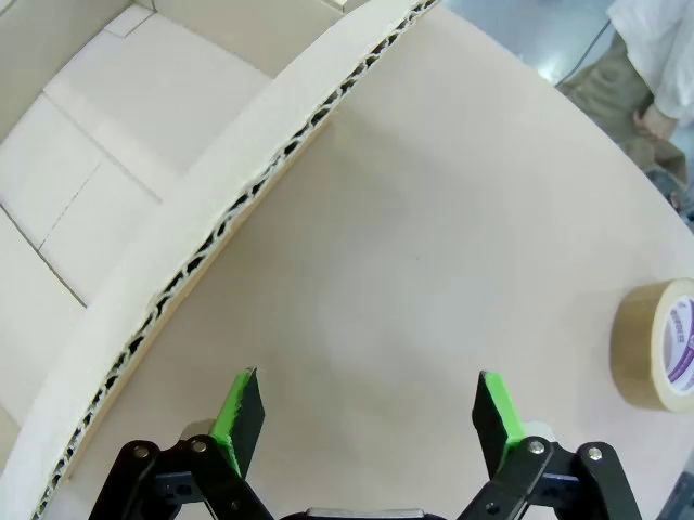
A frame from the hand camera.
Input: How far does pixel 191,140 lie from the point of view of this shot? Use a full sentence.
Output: Judging by eye, pixel 191,140 is 10.3 inches from the camera.
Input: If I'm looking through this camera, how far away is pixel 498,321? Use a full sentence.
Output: From the lens, pixel 498,321 is about 10.4 inches away.
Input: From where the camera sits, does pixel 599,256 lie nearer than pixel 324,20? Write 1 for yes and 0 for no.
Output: 0
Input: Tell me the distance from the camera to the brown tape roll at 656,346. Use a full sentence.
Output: From where the picture was taken, the brown tape roll at 656,346 is about 8.8 inches away.
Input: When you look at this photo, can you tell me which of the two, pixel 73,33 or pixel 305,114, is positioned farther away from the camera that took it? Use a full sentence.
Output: Checking pixel 73,33 against pixel 305,114, the farther from the camera turns out to be pixel 73,33.
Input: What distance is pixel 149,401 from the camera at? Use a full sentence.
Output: From where the picture was taken, pixel 149,401 is about 9.1 inches away.
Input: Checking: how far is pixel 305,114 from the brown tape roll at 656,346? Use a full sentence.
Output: Taking depth into account, pixel 305,114 and the brown tape roll at 656,346 are 11.2 inches apart.
